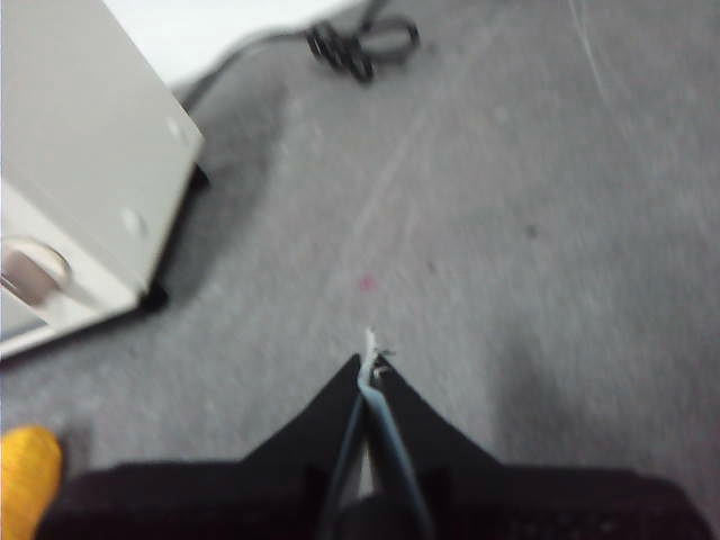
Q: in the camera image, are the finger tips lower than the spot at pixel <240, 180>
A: Yes.
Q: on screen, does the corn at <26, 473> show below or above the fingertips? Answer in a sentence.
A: The corn at <26, 473> appears below the fingertips in the image.
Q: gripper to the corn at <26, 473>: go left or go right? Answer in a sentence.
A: For the corn at <26, 473>, it's left.
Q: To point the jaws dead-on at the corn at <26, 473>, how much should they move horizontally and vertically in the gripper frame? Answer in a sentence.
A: Move 6.5 inches left and 4.3 inches down.
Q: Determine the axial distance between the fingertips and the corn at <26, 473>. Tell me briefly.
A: 3.1 inches forward.
